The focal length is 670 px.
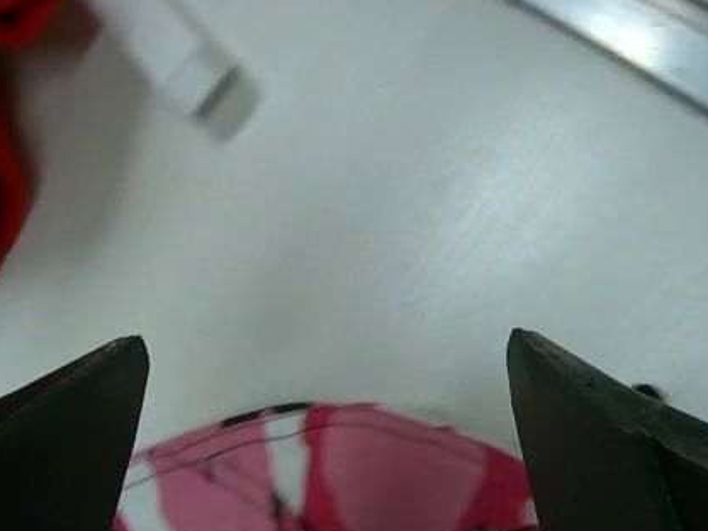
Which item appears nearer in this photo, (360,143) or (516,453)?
(516,453)

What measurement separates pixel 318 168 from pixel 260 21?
76 mm

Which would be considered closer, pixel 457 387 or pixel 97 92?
pixel 457 387

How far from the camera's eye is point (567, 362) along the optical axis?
0.400 ft

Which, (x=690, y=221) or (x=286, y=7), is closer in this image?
(x=690, y=221)

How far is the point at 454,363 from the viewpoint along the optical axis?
242 millimetres

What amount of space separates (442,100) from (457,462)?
0.432 feet

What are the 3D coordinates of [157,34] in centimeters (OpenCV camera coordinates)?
(-8.8, -10.3, 29.6)

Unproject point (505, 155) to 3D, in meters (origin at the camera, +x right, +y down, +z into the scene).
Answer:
(0.054, -0.040, 0.240)

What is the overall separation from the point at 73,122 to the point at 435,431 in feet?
0.798

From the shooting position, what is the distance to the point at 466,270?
0.243m

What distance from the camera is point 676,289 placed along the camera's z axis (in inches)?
8.33

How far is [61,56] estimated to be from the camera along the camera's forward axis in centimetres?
35.2

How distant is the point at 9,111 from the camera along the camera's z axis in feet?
1.208

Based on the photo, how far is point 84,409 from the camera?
0.115 meters

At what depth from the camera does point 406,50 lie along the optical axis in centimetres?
26.2

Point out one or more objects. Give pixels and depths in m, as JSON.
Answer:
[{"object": "metal rail", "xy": [652, 26], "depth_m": 0.223}]

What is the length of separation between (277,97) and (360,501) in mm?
167
